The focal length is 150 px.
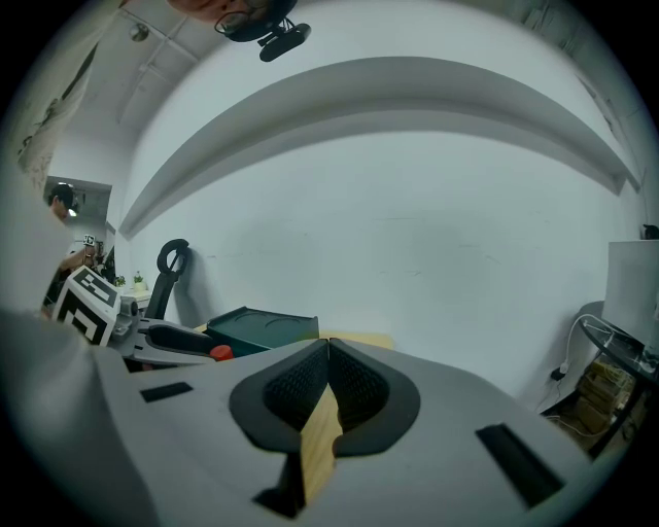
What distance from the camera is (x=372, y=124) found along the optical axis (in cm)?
38.0

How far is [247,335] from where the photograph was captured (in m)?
0.291

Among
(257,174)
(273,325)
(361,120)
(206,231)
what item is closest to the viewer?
(273,325)

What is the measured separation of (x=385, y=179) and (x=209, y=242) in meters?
0.721

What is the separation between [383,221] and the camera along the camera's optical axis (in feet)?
1.290

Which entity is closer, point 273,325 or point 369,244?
point 273,325

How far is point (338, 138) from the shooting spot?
41.2 cm

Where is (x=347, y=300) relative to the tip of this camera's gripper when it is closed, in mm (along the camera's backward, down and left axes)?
(-324, 53, -61)

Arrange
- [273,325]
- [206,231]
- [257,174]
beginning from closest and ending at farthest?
[273,325], [257,174], [206,231]

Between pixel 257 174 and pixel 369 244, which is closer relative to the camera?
pixel 369 244

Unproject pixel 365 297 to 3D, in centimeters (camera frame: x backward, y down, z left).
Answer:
(-41.6, 9.7, -10.1)

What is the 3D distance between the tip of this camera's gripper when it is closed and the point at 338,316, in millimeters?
351

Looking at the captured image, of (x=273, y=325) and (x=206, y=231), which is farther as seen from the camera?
(x=206, y=231)

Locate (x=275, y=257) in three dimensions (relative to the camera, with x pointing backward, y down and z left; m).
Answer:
(-0.487, -0.016, 0.171)

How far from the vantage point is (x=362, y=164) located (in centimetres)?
39.8

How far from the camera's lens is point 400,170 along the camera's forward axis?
14.63 inches

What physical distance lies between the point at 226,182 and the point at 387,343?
0.823 metres

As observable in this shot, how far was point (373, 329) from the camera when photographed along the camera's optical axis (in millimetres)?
414

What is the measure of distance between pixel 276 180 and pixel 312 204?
0.168 metres

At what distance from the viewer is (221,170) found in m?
0.552

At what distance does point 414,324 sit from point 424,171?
427 millimetres

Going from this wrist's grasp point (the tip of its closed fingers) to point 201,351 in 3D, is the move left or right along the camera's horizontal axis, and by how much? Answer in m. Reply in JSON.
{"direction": "left", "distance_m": 0.176}

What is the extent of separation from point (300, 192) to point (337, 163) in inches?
5.70

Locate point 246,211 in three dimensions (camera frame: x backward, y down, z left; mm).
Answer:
(-515, -188, 298)

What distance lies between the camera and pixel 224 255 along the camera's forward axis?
55.5 centimetres

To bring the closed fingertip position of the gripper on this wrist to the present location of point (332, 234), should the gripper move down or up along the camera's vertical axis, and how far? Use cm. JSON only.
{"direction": "up", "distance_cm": 13.4}

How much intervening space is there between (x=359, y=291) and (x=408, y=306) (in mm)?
139
